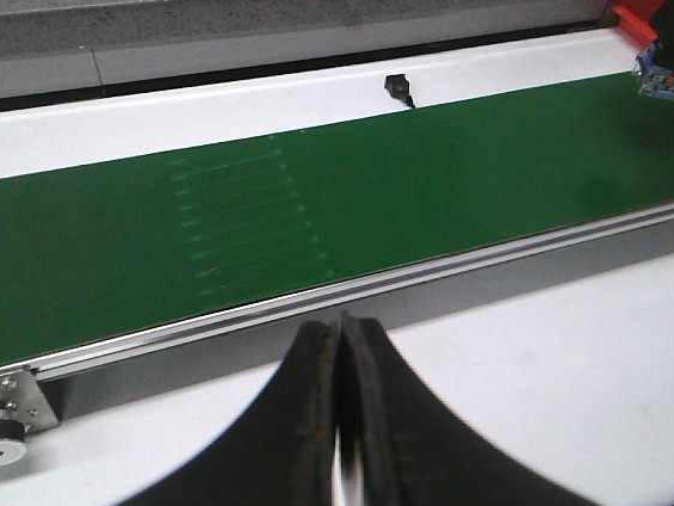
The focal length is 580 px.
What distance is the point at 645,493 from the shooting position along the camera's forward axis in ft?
1.165

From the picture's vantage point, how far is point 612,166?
43.5 centimetres

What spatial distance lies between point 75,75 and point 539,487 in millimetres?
588

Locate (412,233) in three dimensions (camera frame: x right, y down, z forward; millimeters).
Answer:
(50, -13, 386)

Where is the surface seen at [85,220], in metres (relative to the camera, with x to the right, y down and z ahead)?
(-0.162, -0.021, 0.378)

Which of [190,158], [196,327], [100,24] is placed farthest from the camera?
[100,24]

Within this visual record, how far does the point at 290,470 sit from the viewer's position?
2.68 inches

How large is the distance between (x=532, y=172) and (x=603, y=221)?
2.34 inches

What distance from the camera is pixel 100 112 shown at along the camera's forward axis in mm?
555

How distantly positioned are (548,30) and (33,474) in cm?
67.9

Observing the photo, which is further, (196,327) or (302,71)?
(302,71)

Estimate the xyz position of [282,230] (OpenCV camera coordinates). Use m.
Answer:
(-0.036, -0.014, 0.381)

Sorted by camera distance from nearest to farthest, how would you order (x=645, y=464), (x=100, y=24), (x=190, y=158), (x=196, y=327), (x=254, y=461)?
(x=254, y=461)
(x=196, y=327)
(x=645, y=464)
(x=190, y=158)
(x=100, y=24)

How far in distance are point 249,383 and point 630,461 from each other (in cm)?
24.1

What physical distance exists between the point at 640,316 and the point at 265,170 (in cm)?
29.3

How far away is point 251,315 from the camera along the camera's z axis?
34.8cm

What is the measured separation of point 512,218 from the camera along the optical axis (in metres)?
0.397

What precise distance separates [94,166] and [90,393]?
153mm

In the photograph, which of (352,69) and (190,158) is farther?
(352,69)

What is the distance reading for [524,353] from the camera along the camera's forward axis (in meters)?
0.412

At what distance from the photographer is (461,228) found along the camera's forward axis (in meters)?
0.390

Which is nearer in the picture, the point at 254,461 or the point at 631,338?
the point at 254,461

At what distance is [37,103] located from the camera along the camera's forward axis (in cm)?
56.0
